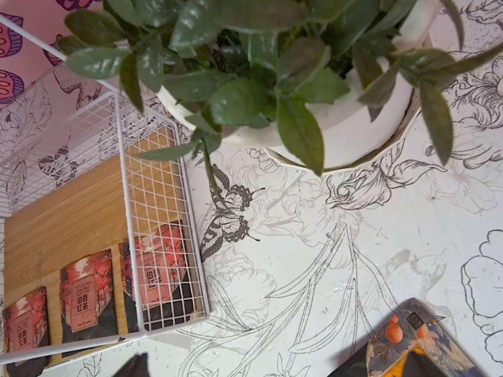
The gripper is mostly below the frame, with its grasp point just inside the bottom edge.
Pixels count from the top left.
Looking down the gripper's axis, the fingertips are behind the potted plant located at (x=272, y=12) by 45 mm.
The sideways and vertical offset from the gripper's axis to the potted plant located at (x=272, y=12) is 2 mm left and 90 mm up.
